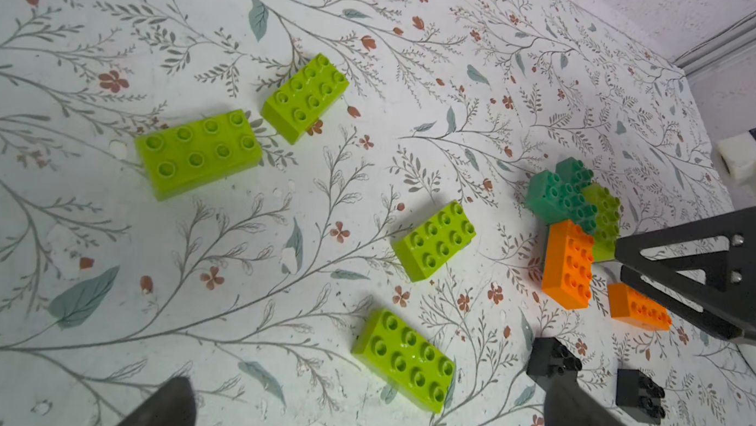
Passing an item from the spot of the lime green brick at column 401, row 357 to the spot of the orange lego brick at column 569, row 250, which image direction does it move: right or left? Right
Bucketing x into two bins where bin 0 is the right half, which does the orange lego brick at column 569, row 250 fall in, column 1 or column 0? Column 0
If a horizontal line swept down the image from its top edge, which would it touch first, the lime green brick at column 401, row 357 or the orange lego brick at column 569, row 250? The orange lego brick
